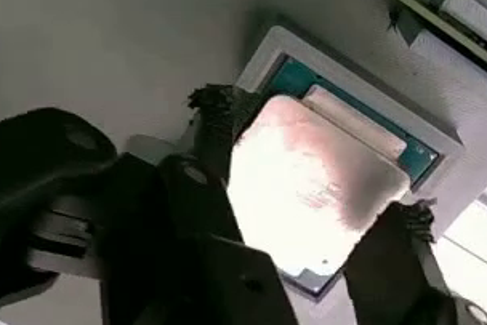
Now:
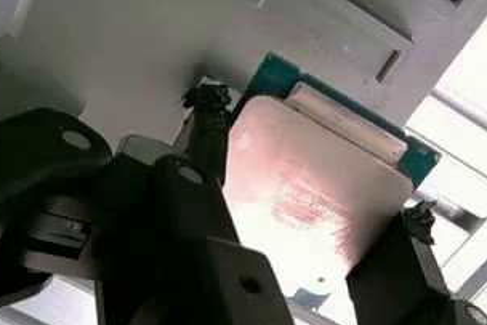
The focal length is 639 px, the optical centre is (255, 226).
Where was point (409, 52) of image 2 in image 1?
[455, 155]
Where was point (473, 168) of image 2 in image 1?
out of view
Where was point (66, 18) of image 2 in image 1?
out of view
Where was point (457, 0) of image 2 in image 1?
out of view
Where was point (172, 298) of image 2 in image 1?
on the gripper
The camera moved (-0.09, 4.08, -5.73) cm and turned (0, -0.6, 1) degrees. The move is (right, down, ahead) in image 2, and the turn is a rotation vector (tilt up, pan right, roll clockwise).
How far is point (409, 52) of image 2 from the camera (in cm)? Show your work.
Same point in image 1: (455, 155)
Lens distortion: small
Corrected for the turn = (455, 155) rotated by (0, 0.6, -1) degrees = (461, 151)
Shift in y = 151 - 52 = 99 px
Pixels from centre = 151 - 226 = -75 px
Depth = (focal length * move down - pixels from centre * move ahead) / shift = (639 * 4.08 - (-75) * (-5.73)) / 99 = (2607.12 - 429.75) / 99 = 2177.37 / 99 = 22.0 cm
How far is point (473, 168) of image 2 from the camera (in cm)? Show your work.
Same point in image 1: out of view, so can't triangulate
Estimated depth ~ 25.9 cm
